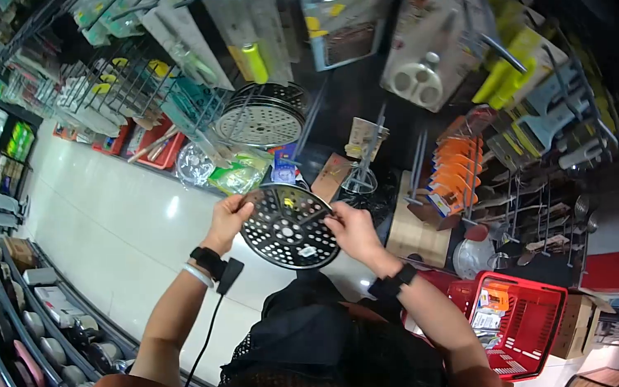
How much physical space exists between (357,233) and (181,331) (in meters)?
0.31

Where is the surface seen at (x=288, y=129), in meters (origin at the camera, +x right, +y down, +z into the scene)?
(-0.051, -0.162, 0.620)

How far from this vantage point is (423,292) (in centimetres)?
31.3

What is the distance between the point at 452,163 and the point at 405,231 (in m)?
0.60

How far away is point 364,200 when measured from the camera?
105.1 centimetres

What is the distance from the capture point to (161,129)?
1164mm

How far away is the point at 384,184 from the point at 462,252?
0.47 metres

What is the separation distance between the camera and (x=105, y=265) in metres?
1.29

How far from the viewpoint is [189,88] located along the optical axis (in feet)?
1.81

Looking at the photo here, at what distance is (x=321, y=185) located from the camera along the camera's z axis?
1.12m

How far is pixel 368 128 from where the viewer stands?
550mm

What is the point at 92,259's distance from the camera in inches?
48.88

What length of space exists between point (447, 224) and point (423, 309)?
1.871 ft

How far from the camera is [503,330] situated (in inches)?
25.63

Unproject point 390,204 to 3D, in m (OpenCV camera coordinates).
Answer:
(0.353, 0.044, 1.063)

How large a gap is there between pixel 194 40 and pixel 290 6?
15.8 centimetres

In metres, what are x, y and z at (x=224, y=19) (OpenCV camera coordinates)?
(-0.114, -0.245, 0.280)

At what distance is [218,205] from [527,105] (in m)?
0.58
